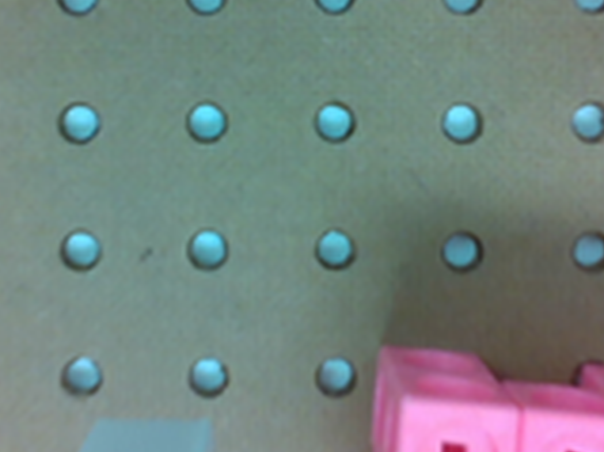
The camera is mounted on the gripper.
The distance between the lens and the point at (165, 279) is nineteen centimetres.
Measured from the camera, the point at (165, 347) is nineteen centimetres away.
The point at (302, 385) has a depth from the camera of nineteen centimetres.
